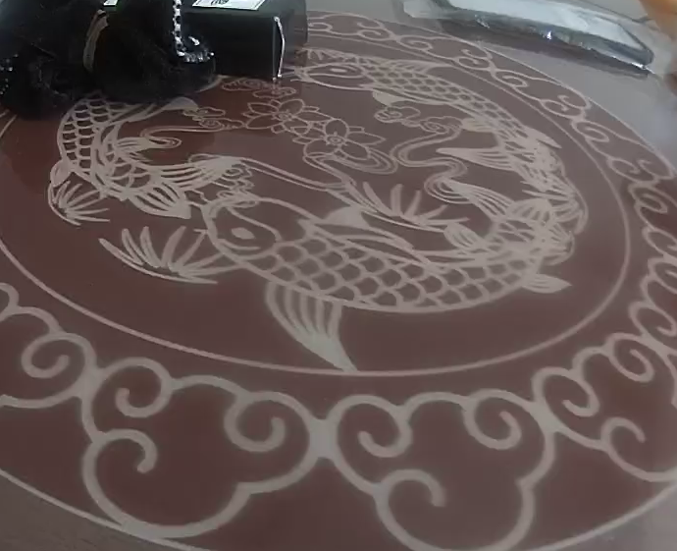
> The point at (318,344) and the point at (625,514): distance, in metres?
0.090 m.
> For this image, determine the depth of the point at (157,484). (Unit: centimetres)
12.1 cm.
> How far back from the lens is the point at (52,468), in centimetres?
12.0 cm.
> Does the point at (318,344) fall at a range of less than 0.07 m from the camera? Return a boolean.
False
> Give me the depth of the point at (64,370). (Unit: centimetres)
14.1 cm.
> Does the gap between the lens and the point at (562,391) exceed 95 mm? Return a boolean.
True
